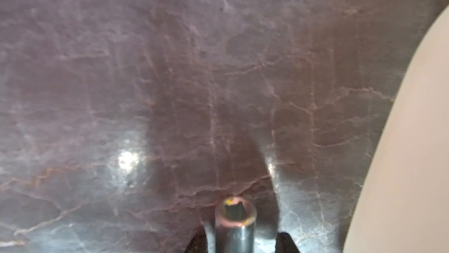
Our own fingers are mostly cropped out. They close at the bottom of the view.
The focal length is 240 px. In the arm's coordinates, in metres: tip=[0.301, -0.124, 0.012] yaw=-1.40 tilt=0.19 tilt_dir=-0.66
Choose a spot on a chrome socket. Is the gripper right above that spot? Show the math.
Chrome socket: pixel (235, 252)
Spot straight below the gripper: (240, 245)
Error right in the image: about -0.003 m
Error up in the image: about 0.001 m
Image right, in the arm's axes = (cos(yaw), sin(yaw)) = (cos(-1.40), sin(-1.40)) = (0.170, -0.985)
Image up, in the arm's axes = (-sin(yaw), cos(yaw)) = (0.985, 0.170)
Move = error right * image right + error up * image up = -0.003 * (0.170, -0.985) + 0.001 * (0.985, 0.170) = (0.000, 0.003) m
Target = tip + move = (0.301, -0.124) + (0.000, 0.003) = (0.301, -0.121) m
Length of the move = sqrt(0.000^2 + 0.003^2) = 0.003 m
Lined up (within 0.02 m)? 0.003 < 0.02, so yes
